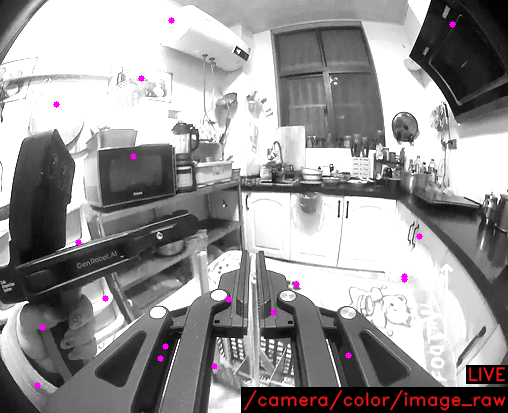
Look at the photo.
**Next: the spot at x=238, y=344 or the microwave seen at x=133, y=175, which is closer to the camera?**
the spot at x=238, y=344

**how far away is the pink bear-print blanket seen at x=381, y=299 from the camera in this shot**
0.43 m

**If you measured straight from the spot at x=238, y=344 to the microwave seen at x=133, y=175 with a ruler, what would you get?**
0.82 m

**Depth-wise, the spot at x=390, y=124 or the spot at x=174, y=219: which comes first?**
the spot at x=174, y=219

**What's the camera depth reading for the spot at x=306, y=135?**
1.91 m

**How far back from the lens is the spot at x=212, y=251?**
1.42 m

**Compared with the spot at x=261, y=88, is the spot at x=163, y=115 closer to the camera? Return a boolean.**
true

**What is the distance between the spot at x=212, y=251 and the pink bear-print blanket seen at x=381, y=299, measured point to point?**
1.19 m

